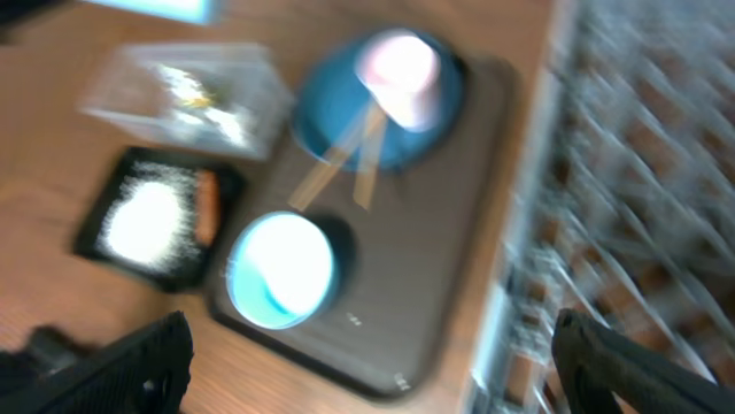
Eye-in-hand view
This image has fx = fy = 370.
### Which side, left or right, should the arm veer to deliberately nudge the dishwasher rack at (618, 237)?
right

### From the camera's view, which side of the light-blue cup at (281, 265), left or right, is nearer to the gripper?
right

